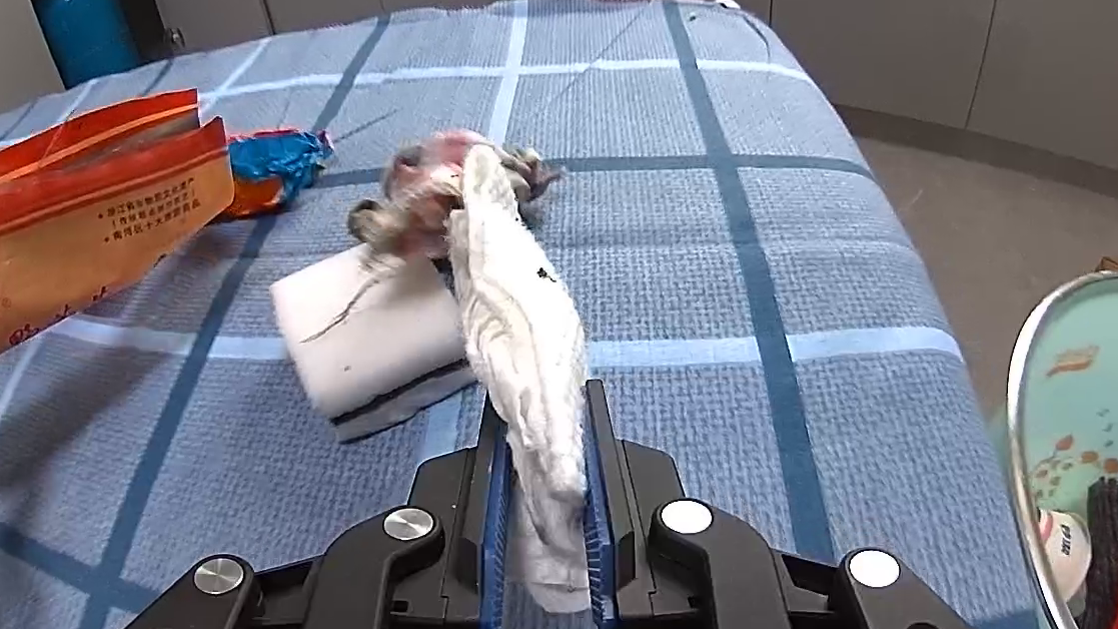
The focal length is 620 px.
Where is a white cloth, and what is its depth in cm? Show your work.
Pixel: (517, 312)
Opposite edges: (485, 386), (585, 365)
Size in pixels = √((585 - 485)² + (386 - 365)²) = 102 px
True size ≈ 2.0 cm
Distance = focal length · true size / size in pixels = 620 · 2.0 / 102 = 12.2 cm
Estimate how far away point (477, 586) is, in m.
0.07
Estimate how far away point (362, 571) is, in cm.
6.6
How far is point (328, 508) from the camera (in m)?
0.16
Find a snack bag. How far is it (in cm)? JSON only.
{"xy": [61, 218], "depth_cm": 16.0}
